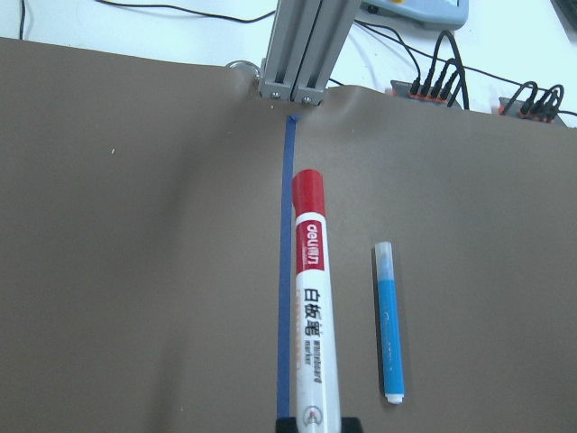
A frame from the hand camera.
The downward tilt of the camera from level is 64 deg.
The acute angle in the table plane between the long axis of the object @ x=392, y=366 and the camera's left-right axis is 89 deg.
